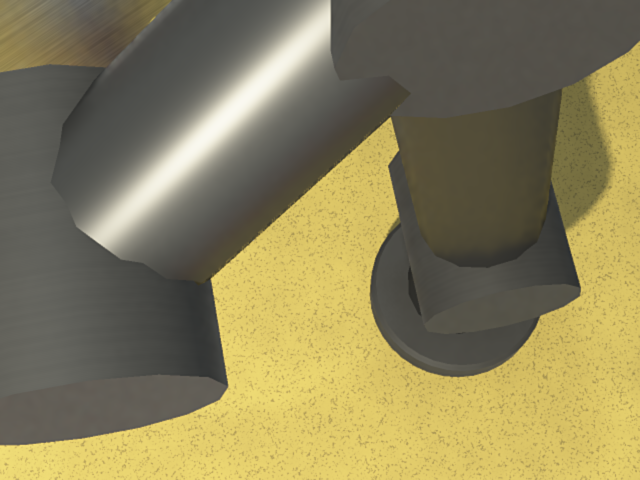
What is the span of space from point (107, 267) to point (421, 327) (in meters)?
0.520

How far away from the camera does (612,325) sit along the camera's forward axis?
0.892m

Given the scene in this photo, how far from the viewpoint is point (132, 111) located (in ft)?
1.171

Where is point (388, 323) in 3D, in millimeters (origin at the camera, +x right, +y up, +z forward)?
(56, -68, 857)

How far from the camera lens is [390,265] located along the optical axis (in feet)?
2.863

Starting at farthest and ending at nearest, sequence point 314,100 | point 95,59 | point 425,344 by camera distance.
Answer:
point 425,344 → point 95,59 → point 314,100

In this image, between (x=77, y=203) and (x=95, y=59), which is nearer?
(x=77, y=203)

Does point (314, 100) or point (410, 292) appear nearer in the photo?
point (314, 100)

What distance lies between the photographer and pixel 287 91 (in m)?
0.343

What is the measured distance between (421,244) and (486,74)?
0.350 m

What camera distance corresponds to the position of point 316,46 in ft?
1.108

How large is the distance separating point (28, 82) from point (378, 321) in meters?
0.528

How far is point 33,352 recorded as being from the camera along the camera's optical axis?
0.350 meters

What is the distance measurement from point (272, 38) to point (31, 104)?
9.9 cm

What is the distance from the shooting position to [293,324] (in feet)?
2.931

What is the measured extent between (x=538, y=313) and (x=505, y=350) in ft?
0.351

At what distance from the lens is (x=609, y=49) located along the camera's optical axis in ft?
1.181

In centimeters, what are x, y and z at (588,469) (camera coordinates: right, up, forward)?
(21.8, -18.7, 85.4)

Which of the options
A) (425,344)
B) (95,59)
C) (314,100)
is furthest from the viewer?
(425,344)

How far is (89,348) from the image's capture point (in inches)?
13.82

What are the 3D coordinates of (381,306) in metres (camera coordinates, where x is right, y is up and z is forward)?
(0.050, -0.055, 0.862)

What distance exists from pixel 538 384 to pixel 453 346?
0.280 feet
